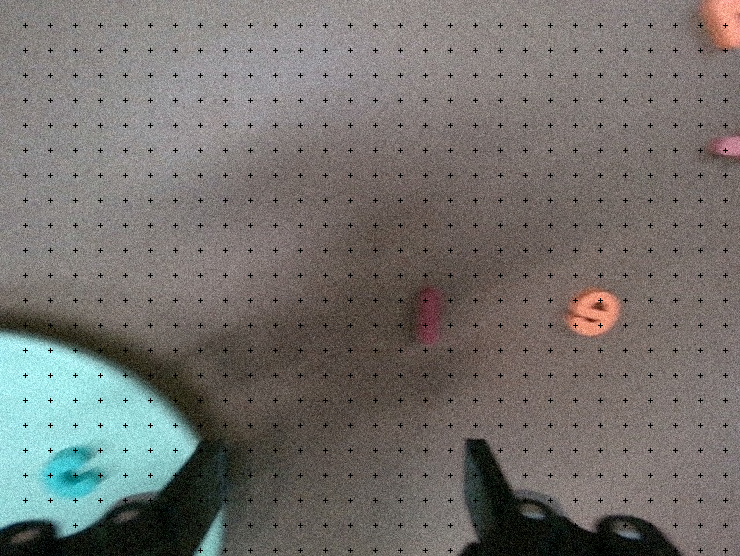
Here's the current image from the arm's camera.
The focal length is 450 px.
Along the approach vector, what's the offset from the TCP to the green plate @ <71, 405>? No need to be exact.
About 4 centimeters, forward only.
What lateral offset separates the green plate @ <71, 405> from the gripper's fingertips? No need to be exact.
My estimate is 13 centimeters to the left.
